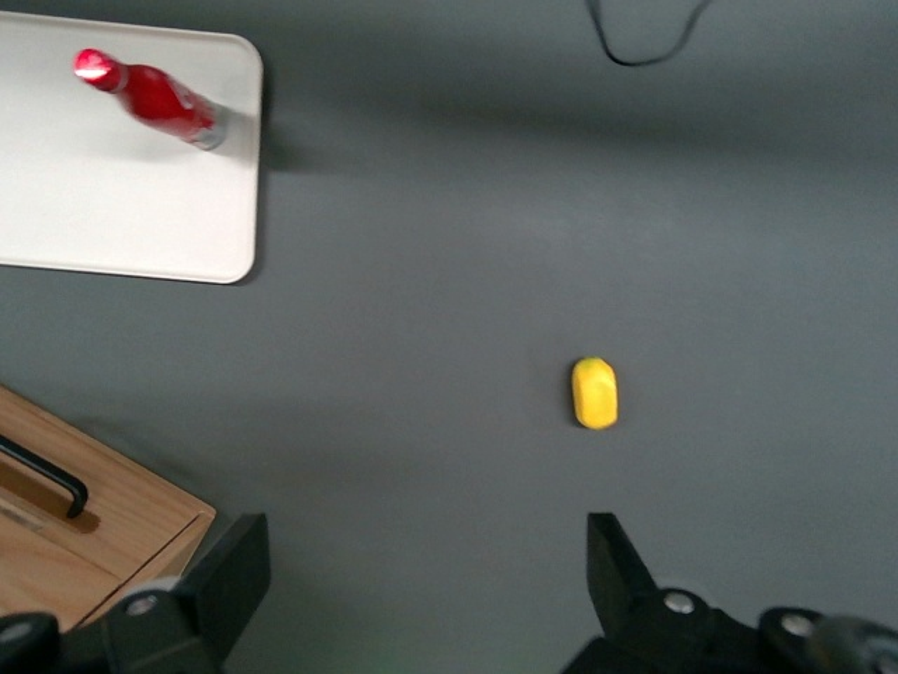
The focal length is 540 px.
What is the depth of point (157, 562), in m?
0.53
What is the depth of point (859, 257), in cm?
61.6
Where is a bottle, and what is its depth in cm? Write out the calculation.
Location: (162, 98)
Edge pixels: (136, 120), (164, 72)
Apparent size = √((164 - 136)² + (120 - 72)²) = 56 px
Real size ≈ 4.9 cm
Distance = focal length × real size / apparent size = 540 × 4.9 / 56 = 47.2 cm
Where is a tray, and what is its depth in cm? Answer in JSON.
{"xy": [126, 211], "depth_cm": 60.6}
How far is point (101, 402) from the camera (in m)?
0.64
